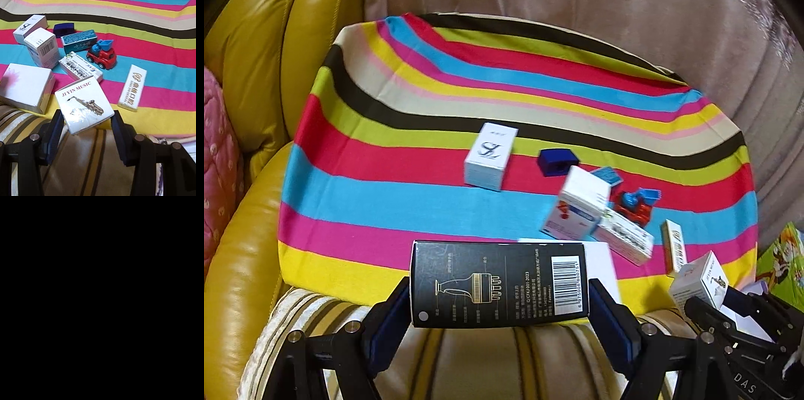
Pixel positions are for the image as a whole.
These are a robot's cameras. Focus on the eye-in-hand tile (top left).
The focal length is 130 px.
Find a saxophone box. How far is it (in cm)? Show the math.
Pixel: (84, 102)
Edges: (72, 82), (94, 126)
Size in the image = sqrt((94 - 72)**2 + (126 - 82)**2) = 49 px
Physical size ~ 4.1 cm
Depth = focal length * physical size / size in the image = 130 * 4.1 / 49 = 10.9 cm
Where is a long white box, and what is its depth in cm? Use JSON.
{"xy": [132, 87], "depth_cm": 19.7}
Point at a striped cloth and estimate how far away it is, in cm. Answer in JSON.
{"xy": [180, 49], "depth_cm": 27.0}
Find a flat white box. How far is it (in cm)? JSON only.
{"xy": [25, 86], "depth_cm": 18.0}
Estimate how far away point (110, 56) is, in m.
0.218
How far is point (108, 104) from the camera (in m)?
0.104
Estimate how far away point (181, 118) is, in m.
0.178
